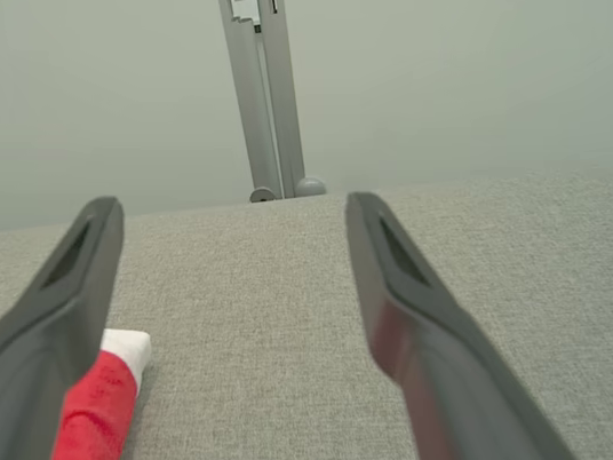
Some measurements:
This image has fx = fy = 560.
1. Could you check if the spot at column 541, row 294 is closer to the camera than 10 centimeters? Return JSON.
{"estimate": false}
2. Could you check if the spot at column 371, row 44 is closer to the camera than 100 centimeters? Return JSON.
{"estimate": true}
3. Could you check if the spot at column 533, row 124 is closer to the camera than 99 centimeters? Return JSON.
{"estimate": true}
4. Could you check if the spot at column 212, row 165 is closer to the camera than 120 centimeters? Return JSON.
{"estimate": true}
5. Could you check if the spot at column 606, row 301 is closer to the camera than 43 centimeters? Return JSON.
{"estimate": true}
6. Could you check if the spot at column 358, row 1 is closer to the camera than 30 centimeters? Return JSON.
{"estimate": false}
